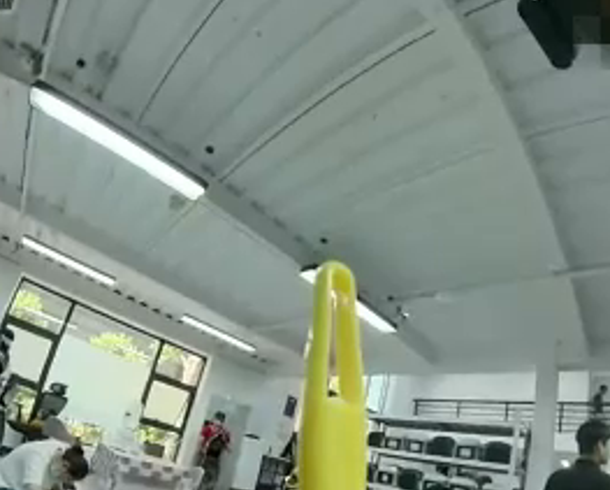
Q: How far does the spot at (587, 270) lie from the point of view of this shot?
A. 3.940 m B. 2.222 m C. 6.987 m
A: B
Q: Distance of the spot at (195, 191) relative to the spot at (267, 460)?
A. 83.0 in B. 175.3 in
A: B
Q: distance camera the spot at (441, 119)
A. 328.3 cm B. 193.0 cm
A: B
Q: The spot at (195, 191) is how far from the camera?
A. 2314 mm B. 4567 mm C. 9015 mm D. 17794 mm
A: A
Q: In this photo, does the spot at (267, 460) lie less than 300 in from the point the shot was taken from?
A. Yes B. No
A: A
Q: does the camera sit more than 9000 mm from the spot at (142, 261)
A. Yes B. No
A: B
